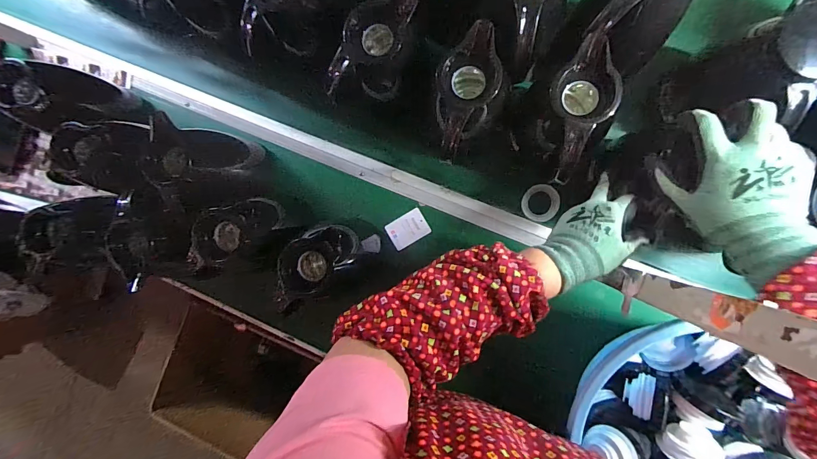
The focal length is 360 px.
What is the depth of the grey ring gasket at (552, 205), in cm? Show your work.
Endpoints: (520, 203), (560, 203)
Actual size ≈ 6.6 cm
Apparent size = 560 - 520 = 40 px
Distance from the camera = focal length · actual size / apparent size = 360 · 6.6 / 40 = 59.4 cm
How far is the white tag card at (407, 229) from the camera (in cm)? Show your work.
Endpoints: (390, 239), (425, 218)
Actual size ≈ 7.1 cm
Apparent size = √((425 - 390)² + (239 - 218)²) = 41 px
Distance from the camera = focal length · actual size / apparent size = 360 · 7.1 / 41 = 62.3 cm
